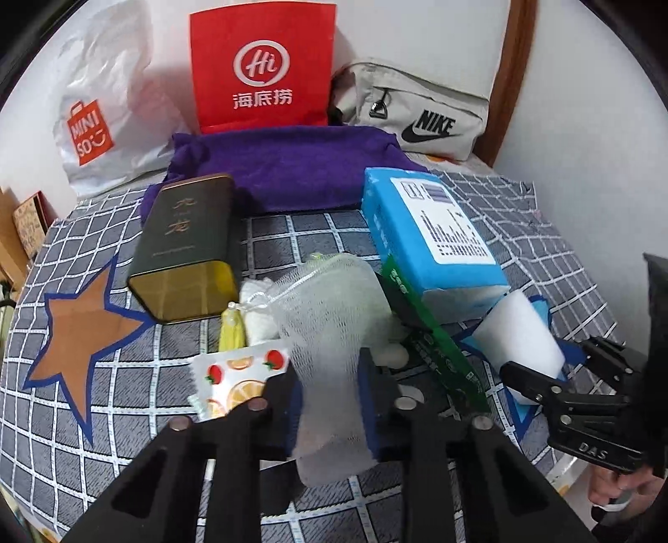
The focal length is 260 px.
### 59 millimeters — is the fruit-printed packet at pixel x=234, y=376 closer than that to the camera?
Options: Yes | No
No

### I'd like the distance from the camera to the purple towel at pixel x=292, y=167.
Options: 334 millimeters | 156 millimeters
334 millimeters

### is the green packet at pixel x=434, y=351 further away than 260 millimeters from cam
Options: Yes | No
No

